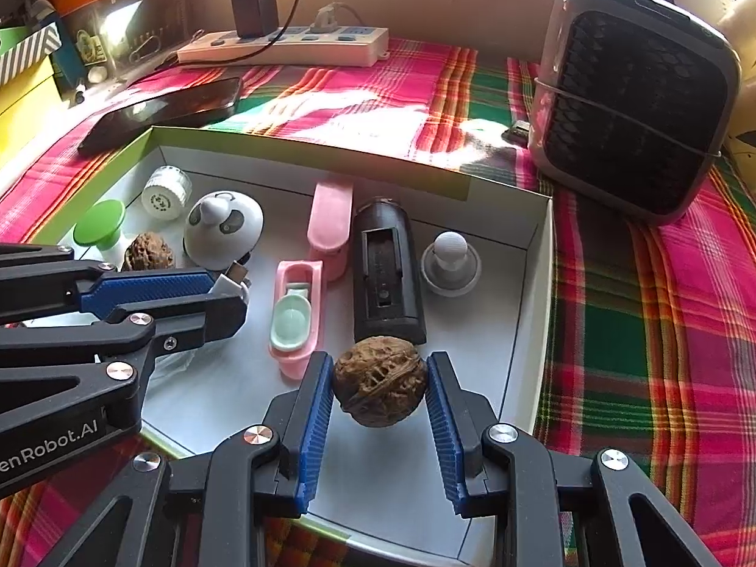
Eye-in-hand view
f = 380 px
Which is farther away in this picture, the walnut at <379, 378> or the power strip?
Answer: The power strip.
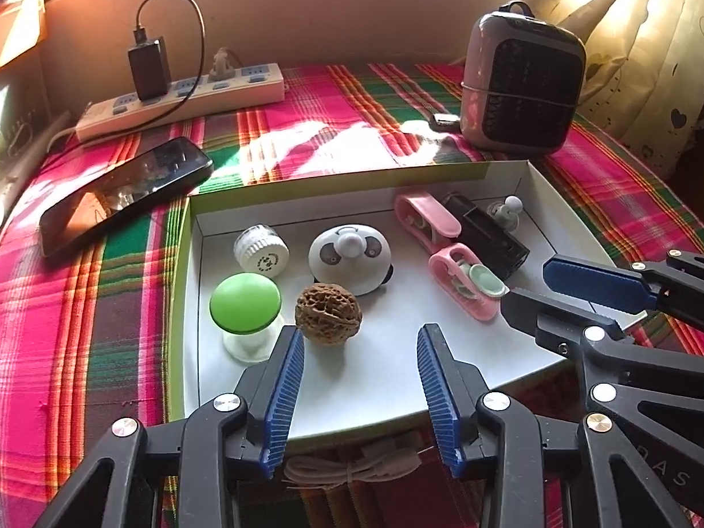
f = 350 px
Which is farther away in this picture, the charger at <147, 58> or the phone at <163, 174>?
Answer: The charger.
